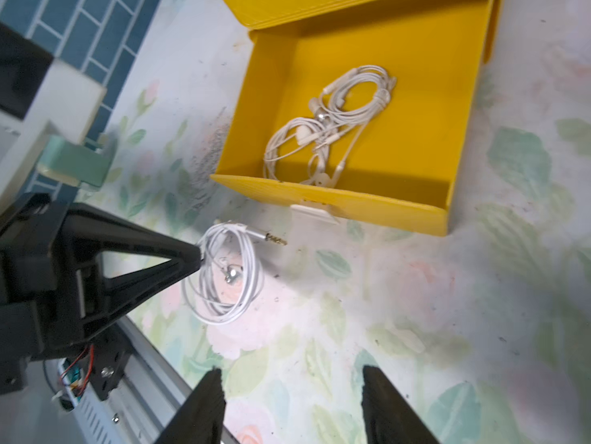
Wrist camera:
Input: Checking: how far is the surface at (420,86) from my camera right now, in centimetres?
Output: 23.3 cm.
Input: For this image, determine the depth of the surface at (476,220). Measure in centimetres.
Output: 19.4 cm.
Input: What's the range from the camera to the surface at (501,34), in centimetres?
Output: 21.7 cm.
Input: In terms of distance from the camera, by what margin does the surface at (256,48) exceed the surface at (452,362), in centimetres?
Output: 7.2 cm.
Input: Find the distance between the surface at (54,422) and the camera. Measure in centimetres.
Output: 36.2 cm.
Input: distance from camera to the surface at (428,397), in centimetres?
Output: 18.1 cm.
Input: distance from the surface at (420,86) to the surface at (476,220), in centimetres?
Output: 11.4 cm.
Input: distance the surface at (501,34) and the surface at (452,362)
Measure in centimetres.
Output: 23.0 cm.
